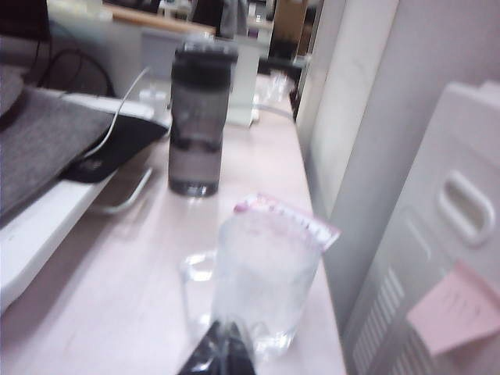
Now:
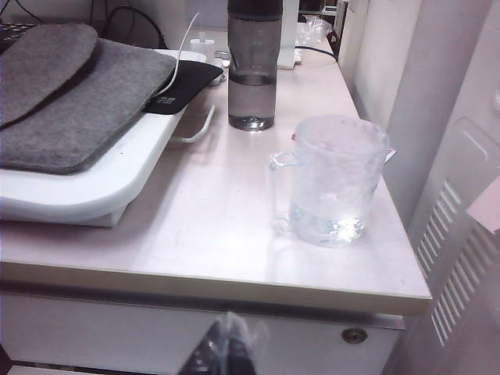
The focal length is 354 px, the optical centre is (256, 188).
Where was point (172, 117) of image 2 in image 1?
[91, 188]
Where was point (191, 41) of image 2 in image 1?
[141, 93]
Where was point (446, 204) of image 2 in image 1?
[390, 293]
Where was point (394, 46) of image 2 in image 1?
[344, 123]
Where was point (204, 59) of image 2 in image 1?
[151, 114]
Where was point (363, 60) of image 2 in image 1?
[318, 127]
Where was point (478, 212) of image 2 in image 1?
[419, 323]
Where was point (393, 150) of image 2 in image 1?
[338, 231]
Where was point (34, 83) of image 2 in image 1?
out of view
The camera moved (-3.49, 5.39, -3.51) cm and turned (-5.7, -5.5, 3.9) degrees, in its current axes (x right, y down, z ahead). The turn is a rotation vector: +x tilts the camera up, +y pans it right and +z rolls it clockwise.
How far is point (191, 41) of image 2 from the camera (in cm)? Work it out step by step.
Match in image 1: (141, 93)
Lens distortion: small
With the camera's turn undone = (141, 93) rotated by (5.7, 5.5, -3.9) degrees = (167, 64)
Shift in x = 167 - 191 = -24 px
Pixels from centre = 167 - 256 = -89 px
Depth = (focal length × move right - pixels from centre × move ahead) / shift = (354 × (-3.49) - (-89) × (-3.51)) / (-24) = (-1235.46 - 312.39) / (-24) = -1547.85 / (-24) = 64.5 cm
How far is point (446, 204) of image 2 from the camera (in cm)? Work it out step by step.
Match in image 1: (390, 293)
Lens distortion: small
With the camera's turn undone = (390, 293) rotated by (5.7, 5.5, -3.9) degrees = (433, 249)
Shift in y = 249 - 204 = 45 px
Pixels from centre = 249 - 188 = 61 px
Depth = (focal length × move down - pixels from centre × move ahead) / shift = (354 × 5.39 - 61 × (-3.51)) / 45 = (1908.06 - (-214.11)) / 45 = 2122.17 / 45 = 47.2 cm
